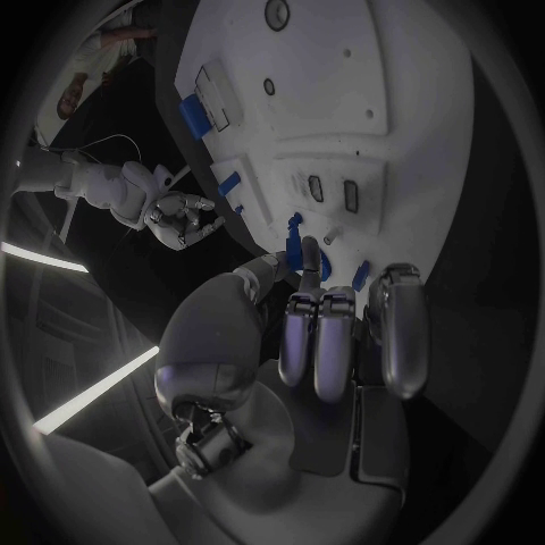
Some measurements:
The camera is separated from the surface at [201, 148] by 31.0 centimeters.
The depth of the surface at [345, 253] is 17.4 centimeters.
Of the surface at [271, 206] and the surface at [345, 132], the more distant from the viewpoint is the surface at [271, 206].
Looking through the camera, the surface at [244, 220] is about 39.6 centimeters away.
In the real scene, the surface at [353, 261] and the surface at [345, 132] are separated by 12.1 centimeters, point to point.
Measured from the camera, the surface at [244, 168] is 20.4 centimeters away.
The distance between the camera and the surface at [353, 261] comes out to 17.2 centimeters.
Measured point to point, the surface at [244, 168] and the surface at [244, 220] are 19.6 centimeters apart.
